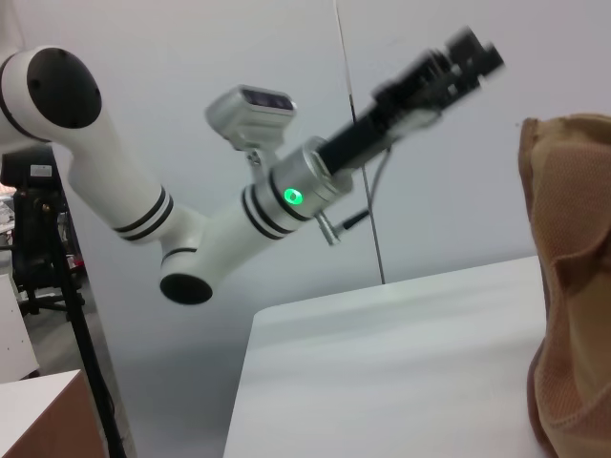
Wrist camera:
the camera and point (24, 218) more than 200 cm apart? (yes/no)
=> Yes.
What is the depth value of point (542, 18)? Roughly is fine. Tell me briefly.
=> Somewhere near 78 cm.
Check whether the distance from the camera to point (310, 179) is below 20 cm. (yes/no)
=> No.
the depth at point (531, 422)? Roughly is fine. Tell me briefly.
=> Its depth is about 42 cm.
